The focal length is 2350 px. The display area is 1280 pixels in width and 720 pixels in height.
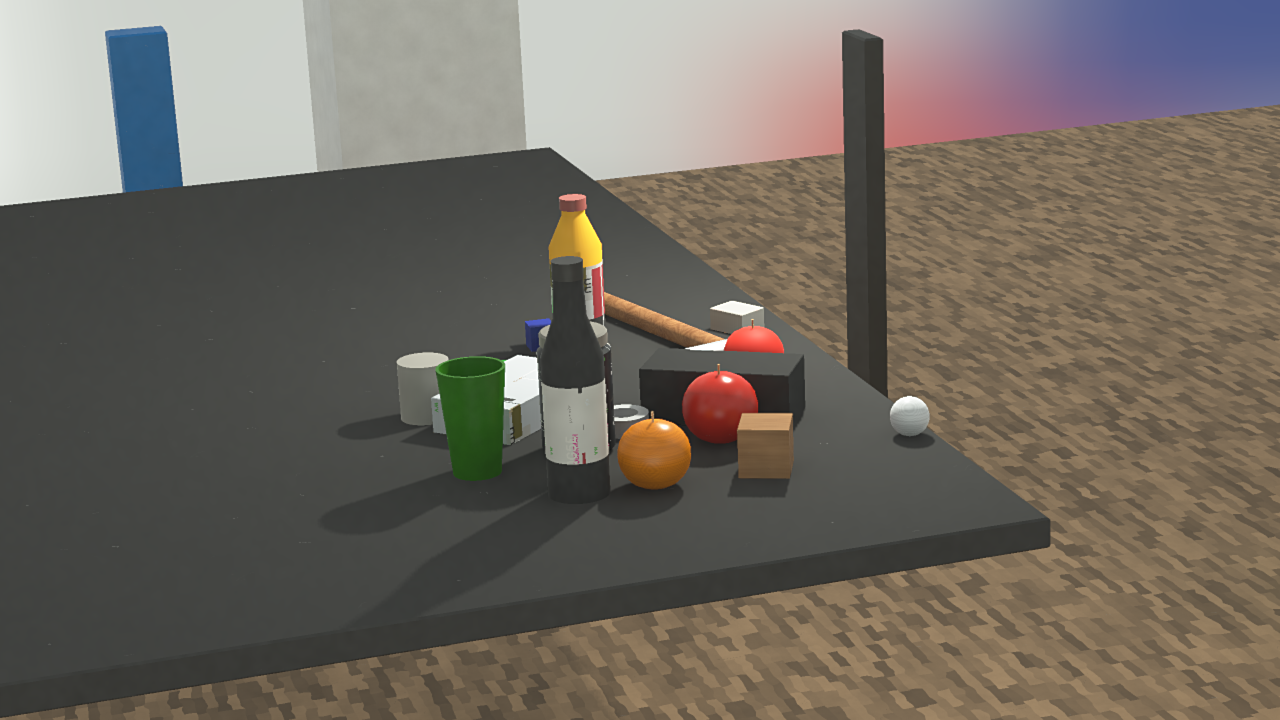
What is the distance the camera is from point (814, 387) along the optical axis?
8.322ft

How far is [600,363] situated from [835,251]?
408.5cm

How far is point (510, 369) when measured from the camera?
99.05 inches

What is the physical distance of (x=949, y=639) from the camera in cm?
386.1

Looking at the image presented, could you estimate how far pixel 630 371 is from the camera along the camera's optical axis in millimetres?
2619

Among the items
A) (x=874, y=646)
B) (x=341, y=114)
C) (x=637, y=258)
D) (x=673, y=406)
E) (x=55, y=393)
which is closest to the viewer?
(x=673, y=406)

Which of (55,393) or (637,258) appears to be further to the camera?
(637,258)

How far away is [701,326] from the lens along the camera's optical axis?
2.774 m

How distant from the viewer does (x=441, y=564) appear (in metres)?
2.101

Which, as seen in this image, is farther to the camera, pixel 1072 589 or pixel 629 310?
pixel 1072 589

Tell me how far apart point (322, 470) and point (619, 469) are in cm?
29.9

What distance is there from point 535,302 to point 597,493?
70.4 cm

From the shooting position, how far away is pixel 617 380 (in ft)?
8.498

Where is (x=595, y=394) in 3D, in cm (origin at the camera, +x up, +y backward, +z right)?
(-3.2, -220.7, -4.2)

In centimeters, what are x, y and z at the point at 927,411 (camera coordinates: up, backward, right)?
(-5.2, -236.1, 28.8)

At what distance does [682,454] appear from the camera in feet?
7.334

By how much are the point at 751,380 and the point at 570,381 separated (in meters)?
0.271
